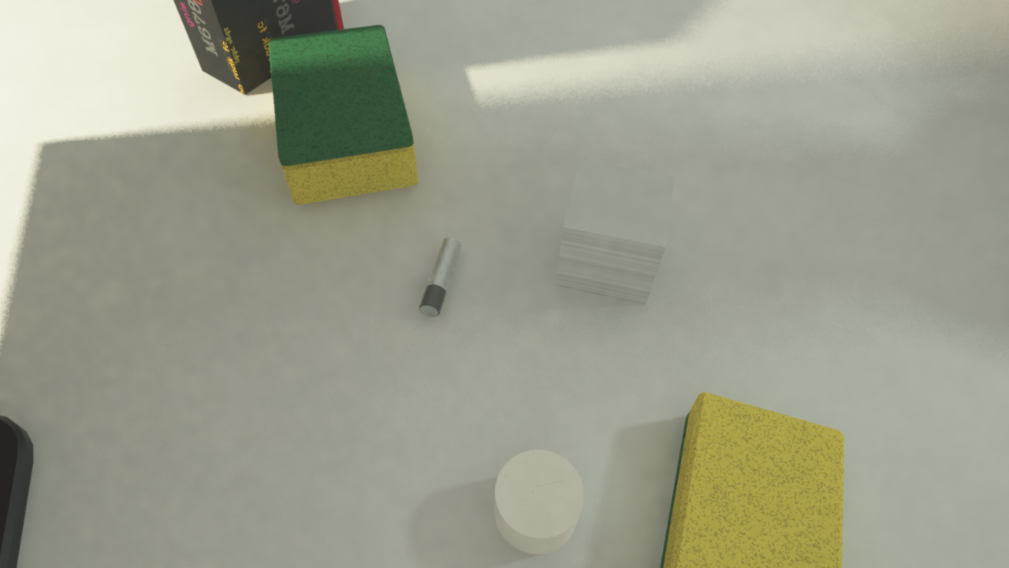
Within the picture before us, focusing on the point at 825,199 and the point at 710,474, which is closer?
the point at 710,474

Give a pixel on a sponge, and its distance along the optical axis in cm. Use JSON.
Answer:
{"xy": [340, 114], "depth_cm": 36.2}

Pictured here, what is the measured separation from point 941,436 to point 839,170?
16.9cm

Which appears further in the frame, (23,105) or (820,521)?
(23,105)

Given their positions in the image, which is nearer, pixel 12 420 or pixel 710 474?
pixel 710 474

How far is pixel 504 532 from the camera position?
26.2 centimetres

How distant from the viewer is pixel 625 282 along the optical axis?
0.327 meters

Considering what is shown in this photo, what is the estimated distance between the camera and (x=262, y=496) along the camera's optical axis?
27.7 centimetres

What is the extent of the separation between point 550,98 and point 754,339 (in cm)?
20.3

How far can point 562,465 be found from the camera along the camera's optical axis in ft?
0.866

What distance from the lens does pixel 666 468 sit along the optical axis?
0.288m

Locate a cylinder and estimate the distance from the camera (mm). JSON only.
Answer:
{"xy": [538, 501], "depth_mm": 255}

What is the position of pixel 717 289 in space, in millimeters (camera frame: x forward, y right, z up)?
(344, 110, -3)

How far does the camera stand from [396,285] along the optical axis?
0.341m

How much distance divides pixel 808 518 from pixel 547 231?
0.187 meters

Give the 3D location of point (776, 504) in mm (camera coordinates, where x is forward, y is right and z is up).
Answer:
(254, 104, -84)

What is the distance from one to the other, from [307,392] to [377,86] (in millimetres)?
178

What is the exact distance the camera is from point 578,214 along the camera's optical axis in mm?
310

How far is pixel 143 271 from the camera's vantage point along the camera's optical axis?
0.343 meters
